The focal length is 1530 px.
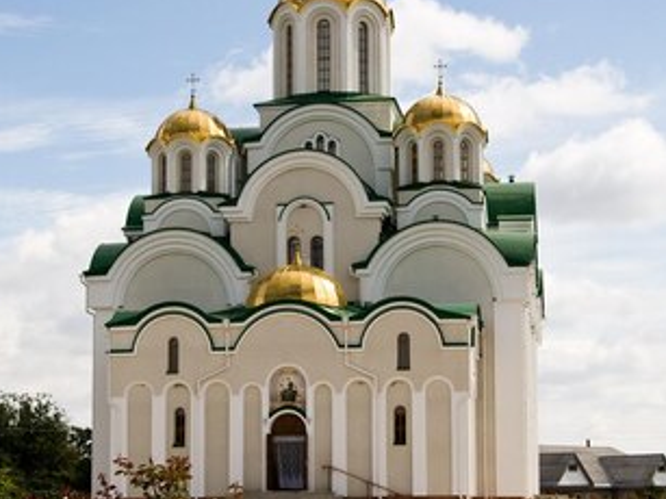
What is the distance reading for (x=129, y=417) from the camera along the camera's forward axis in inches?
1411

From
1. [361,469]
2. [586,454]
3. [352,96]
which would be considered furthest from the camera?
[586,454]

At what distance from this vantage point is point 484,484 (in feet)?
120

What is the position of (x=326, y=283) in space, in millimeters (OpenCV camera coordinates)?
(-154, 797, 36307)

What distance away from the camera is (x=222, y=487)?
35.2 metres

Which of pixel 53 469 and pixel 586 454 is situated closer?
pixel 53 469

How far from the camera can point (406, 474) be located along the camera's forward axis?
3464 centimetres

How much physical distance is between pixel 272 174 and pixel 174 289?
12.7ft

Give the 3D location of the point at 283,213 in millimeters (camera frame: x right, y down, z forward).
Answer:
(-1266, -909, 38853)

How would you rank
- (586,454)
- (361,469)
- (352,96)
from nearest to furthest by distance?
(361,469)
(352,96)
(586,454)

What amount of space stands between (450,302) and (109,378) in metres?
8.45

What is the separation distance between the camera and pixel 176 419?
117ft

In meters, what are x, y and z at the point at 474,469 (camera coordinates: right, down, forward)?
(3.29, 5.13, 35.61)

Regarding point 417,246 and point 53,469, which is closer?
point 417,246

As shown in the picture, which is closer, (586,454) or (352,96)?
(352,96)

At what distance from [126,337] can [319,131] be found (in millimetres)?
8154

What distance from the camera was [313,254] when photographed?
39125mm

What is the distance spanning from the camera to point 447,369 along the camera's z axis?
34697 millimetres

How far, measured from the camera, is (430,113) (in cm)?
4022

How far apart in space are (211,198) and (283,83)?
405 centimetres

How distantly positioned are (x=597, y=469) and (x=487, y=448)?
33.6 m

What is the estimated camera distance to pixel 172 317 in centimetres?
3567

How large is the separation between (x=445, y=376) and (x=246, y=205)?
25.1 feet
